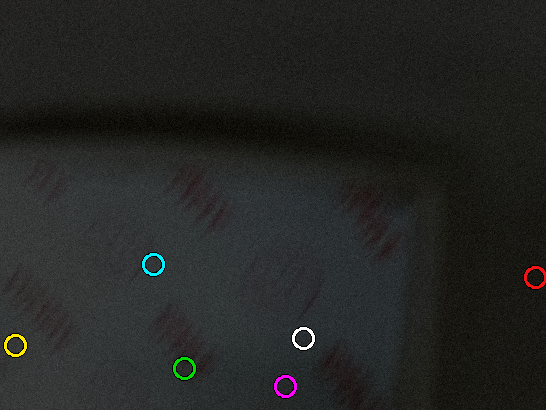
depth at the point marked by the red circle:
149 mm
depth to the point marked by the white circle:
164 mm
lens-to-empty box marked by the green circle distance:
173 mm
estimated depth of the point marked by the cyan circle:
168 mm
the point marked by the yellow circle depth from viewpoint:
180 mm
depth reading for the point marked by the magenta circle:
168 mm
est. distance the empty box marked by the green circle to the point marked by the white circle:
34 mm
